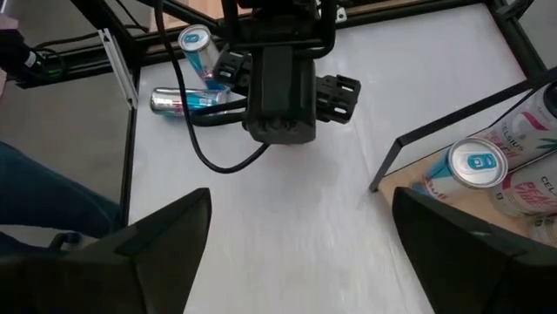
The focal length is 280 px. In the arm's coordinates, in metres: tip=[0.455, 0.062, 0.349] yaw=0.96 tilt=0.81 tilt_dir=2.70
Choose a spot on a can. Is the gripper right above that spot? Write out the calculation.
Can: pixel (468, 168)
Going straight down, the gripper lands at: (323, 266)
Gap right in the image: about 0.147 m
Gap up in the image: about 0.075 m
Image right, in the arm's axes = (cos(yaw), sin(yaw)) = (cos(0.96), sin(0.96)) = (0.574, 0.819)
Image up, in the arm's axes = (-sin(yaw), cos(yaw)) = (-0.819, 0.574)
Move = gap right * image right + gap up * image up = 0.147 * (0.574, 0.819) + 0.075 * (-0.819, 0.574) = (0.023, 0.163) m
Target = tip + move = (0.455, 0.062) + (0.023, 0.163) = (0.478, 0.225) m
Length of the move = sqrt(0.023^2 + 0.163^2) = 0.165 m
Lined up (within 0.02 m)? 0.165 >= 0.02, so no
